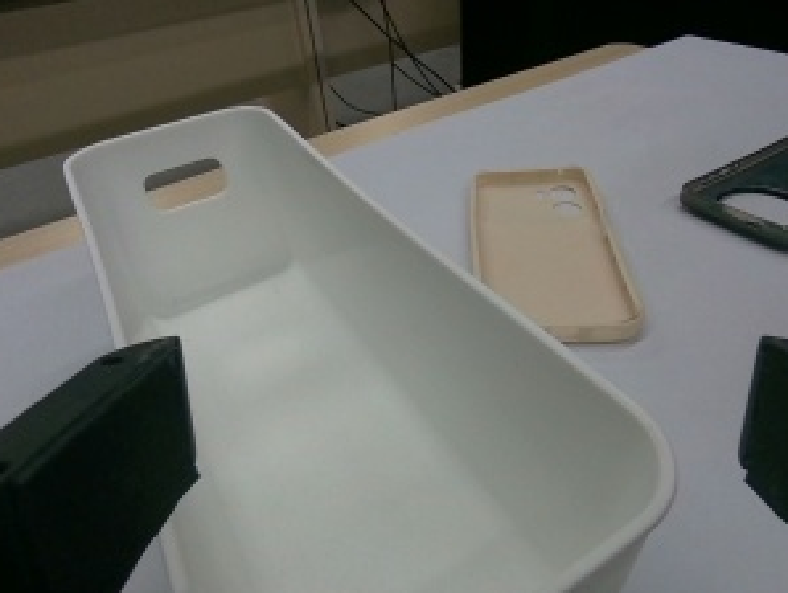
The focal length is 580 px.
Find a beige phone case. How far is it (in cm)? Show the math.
Pixel: (546, 255)
Opposite edges: (475, 261), (620, 252)
Size in pixels = √((620 - 475)² + (261 - 252)²) = 145 px
Physical size ≈ 8.4 cm
Distance = focal length × physical size / size in pixels = 580 × 8.4 / 145 = 33.6 cm
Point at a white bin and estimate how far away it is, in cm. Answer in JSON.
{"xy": [434, 491], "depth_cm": 22.2}
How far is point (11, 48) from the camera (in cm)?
130.6
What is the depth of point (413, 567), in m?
0.20
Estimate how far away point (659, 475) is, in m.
0.12
